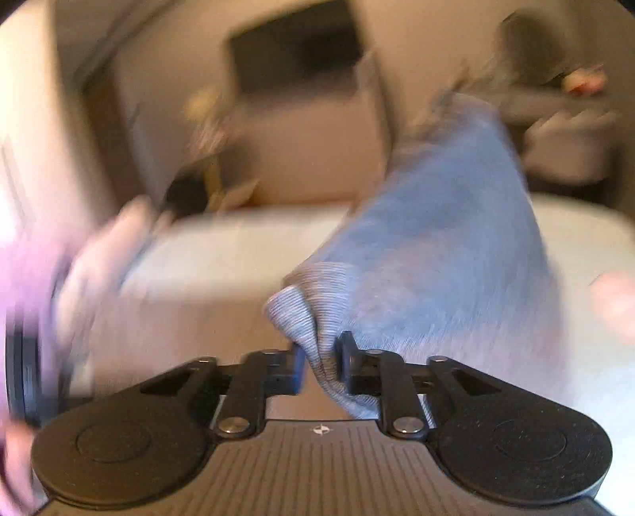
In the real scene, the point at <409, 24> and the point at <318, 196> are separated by 130.4 centimeters, point to point.
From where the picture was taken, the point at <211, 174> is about 203.8 centimeters away.
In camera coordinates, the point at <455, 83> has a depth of 123.9 centimeters.
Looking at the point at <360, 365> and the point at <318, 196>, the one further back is the point at <318, 196>.
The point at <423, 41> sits 118.8 centimeters from the camera.
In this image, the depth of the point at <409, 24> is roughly 115.7 centimeters.
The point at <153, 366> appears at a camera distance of 32.4 centimeters.
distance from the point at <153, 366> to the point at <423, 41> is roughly 179.9 centimeters
